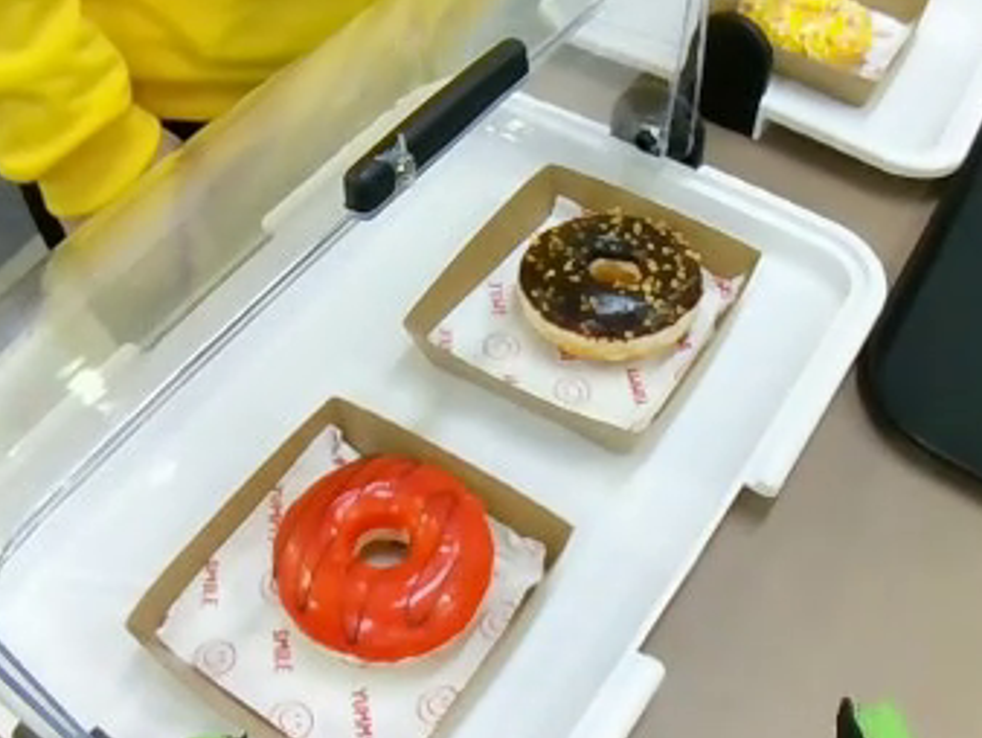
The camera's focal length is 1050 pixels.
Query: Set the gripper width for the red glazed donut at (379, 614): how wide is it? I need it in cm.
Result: The width across the red glazed donut at (379, 614) works out to 8.8 cm.
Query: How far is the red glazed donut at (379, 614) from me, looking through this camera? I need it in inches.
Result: In camera coordinates, the red glazed donut at (379, 614) has a depth of 16.0 in.
